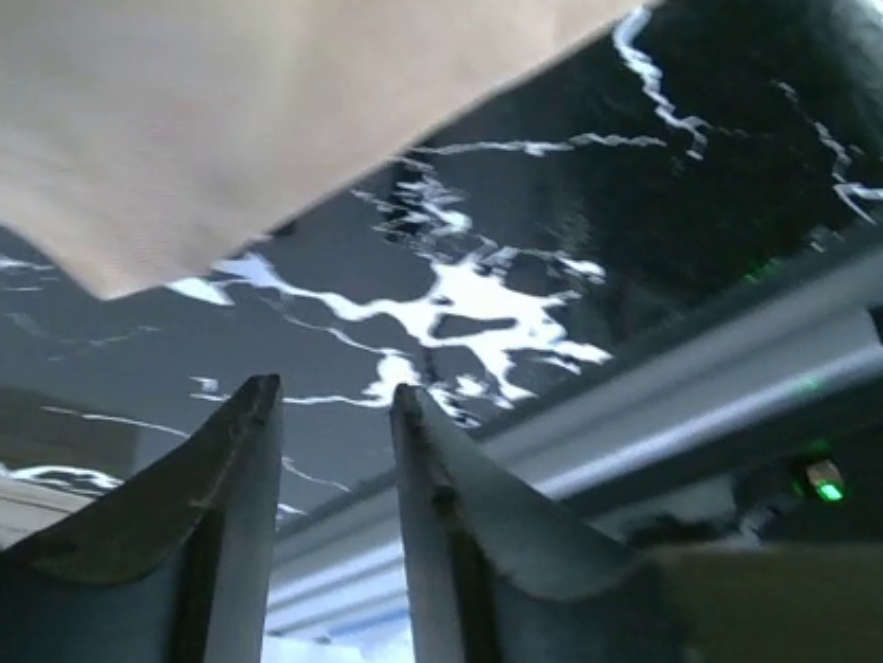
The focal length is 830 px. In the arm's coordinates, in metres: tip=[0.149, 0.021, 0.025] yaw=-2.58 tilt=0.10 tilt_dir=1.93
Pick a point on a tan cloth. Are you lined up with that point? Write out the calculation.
Tan cloth: pixel (117, 15)
Where the gripper would land: (341, 307)
Gap right in the image ≈ -0.028 m
Gap up in the image ≈ 0.068 m
Image right, in the arm's axes = (cos(yaw), sin(yaw)) = (cos(-2.58), sin(-2.58)) = (-0.846, -0.533)
Image up, in the arm's axes = (-sin(yaw), cos(yaw)) = (0.533, -0.846)
Move = gap right × image right + gap up × image up = -0.028 × (-0.846, -0.533) + 0.068 × (0.533, -0.846) = (0.060, -0.043) m
New position = tip + move = (0.149, 0.021) + (0.060, -0.043) = (0.209, -0.022) m
Distance to move = √(0.060² + (-0.043)²) = 0.074 m
Lined up (within 0.02 m)? 0.074 ≥ 0.02, so no
